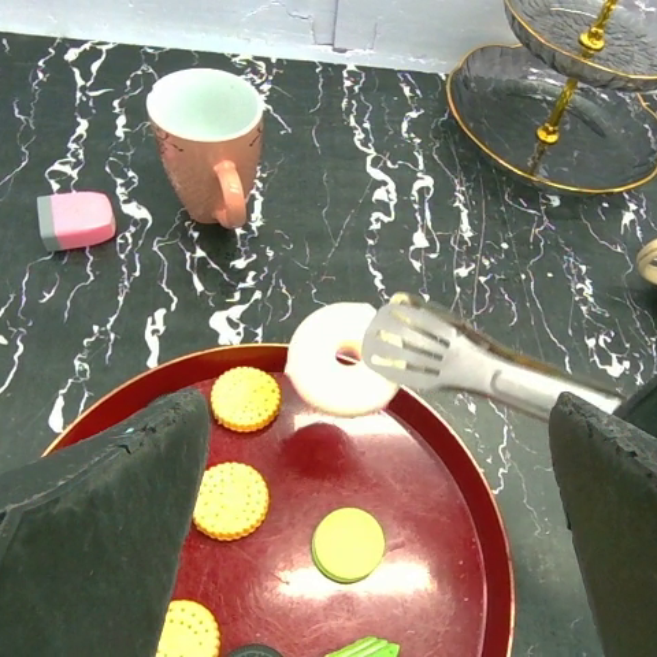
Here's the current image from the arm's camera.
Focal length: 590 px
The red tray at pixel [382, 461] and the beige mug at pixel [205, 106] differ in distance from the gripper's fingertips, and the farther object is the beige mug.
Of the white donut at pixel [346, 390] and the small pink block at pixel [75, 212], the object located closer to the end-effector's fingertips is the white donut.
